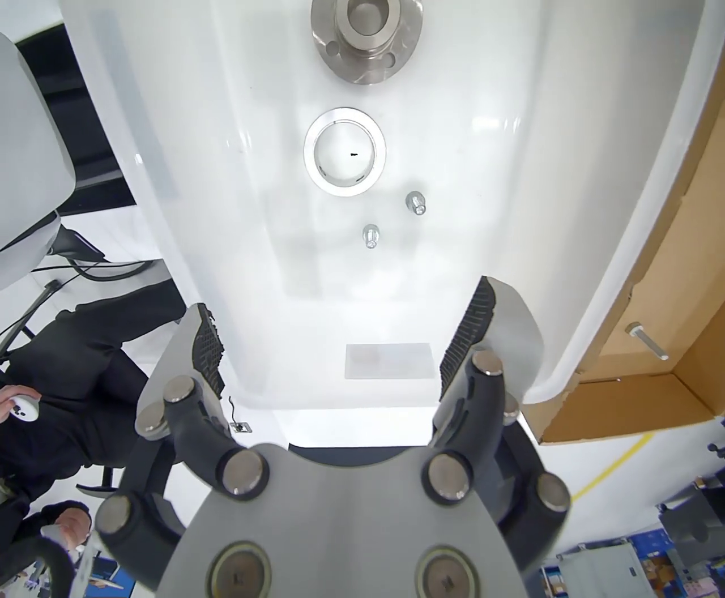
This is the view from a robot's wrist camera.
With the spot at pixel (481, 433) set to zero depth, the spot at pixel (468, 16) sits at 6.2 centimetres.
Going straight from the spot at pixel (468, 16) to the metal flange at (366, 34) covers 5.8 centimetres.
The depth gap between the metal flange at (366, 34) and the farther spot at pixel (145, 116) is 4.3 centimetres.
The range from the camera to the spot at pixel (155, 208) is 10.1 centimetres.
